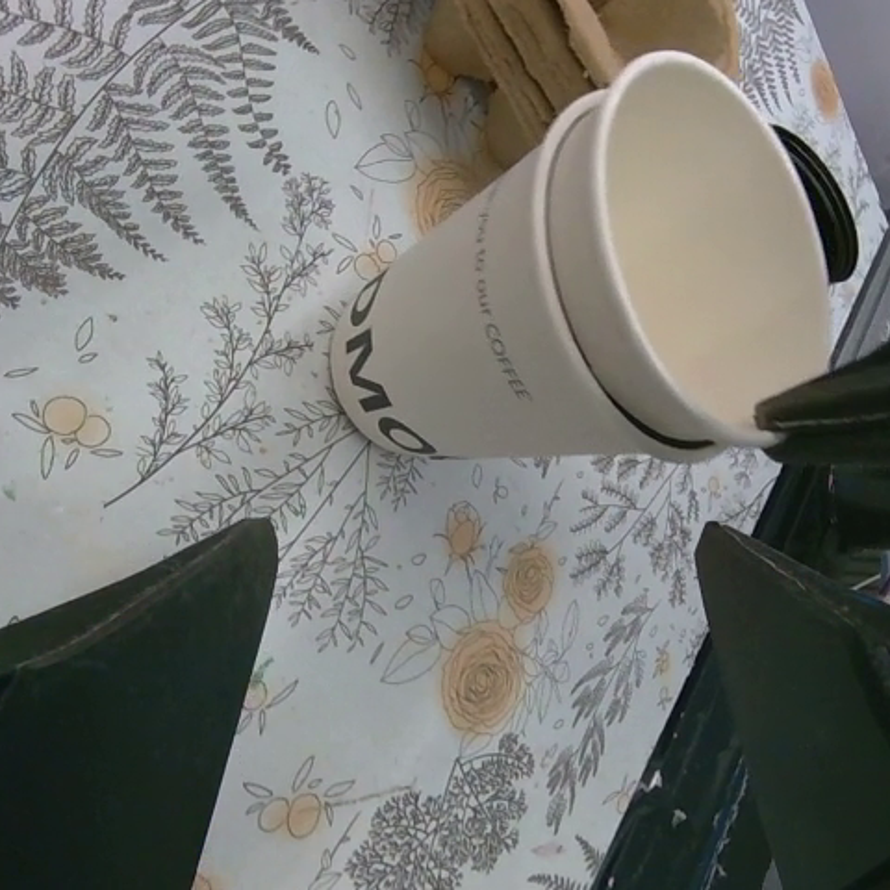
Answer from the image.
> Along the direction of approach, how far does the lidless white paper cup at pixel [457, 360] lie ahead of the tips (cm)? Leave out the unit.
4.7
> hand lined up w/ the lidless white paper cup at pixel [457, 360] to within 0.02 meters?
yes
